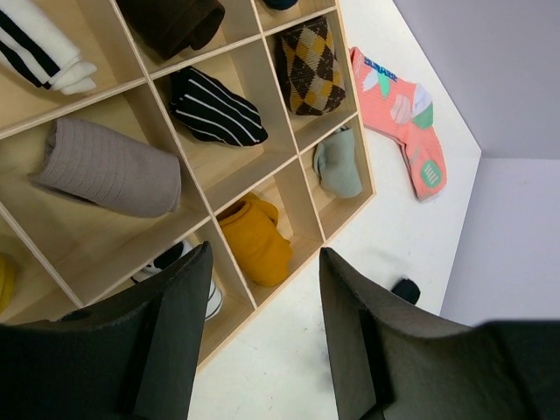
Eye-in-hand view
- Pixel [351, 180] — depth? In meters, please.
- about 0.41 m
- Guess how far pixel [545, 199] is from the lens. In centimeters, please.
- about 79 cm
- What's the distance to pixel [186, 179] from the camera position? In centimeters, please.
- about 26 cm
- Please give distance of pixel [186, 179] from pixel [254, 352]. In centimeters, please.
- about 24 cm
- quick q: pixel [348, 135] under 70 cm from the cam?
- yes
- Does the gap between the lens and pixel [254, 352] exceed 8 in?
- yes
